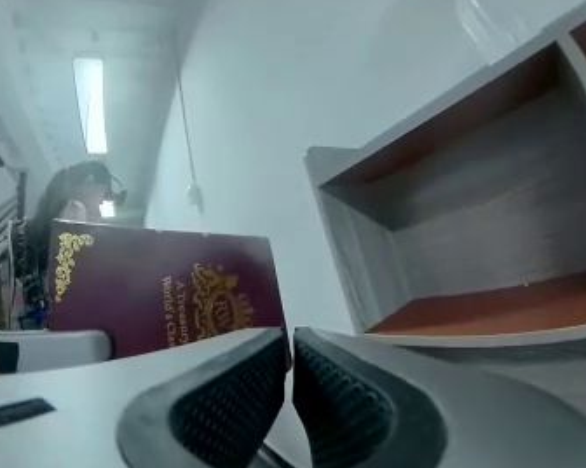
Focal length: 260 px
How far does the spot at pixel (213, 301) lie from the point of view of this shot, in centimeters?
18.2 centimeters
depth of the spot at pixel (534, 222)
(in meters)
0.247 meters
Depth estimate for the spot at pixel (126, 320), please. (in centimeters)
16.0 centimeters
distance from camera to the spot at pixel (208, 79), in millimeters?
1008 millimeters
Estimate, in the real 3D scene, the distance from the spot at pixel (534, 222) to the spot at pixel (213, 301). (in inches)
13.8 inches
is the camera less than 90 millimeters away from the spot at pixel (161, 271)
nope
